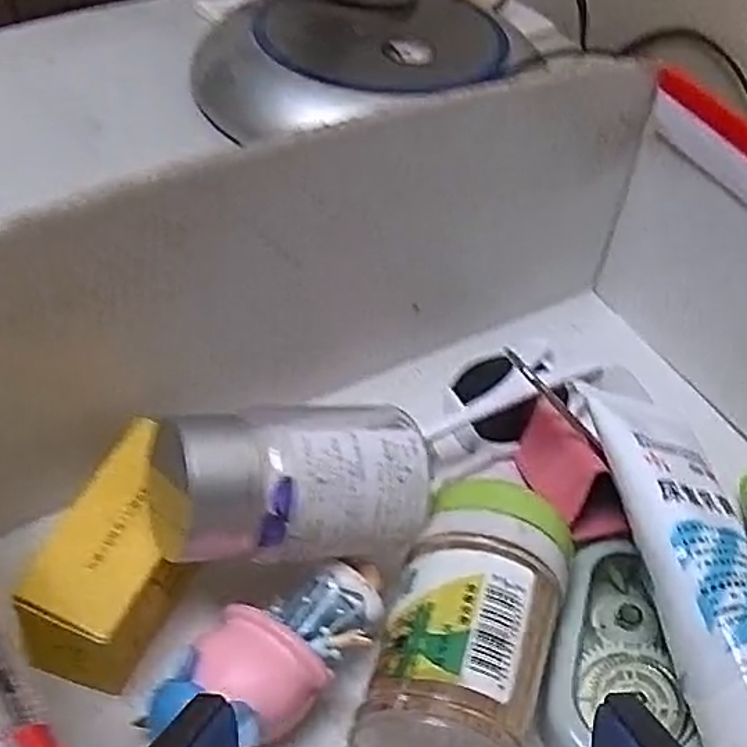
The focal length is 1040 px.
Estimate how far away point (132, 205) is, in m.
0.256
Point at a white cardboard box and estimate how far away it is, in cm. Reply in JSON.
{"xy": [592, 211], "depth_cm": 38.3}
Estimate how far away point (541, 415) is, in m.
0.346
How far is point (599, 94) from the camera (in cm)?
33.6
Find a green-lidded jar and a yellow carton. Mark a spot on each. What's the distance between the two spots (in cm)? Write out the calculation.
Green-lidded jar: at (445, 711), depth ≈ 24.8 cm
Yellow carton: at (92, 599), depth ≈ 26.3 cm
Difference in the image plane ≈ 9.6 cm
Depth difference = 26.3 − 24.8 = 1.5 cm
Straight-line distance = √(difference in the image plane² + depth difference²) = √(9.6² + 1.5²) = 9.7 cm
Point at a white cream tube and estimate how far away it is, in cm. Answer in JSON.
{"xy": [746, 681], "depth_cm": 25.8}
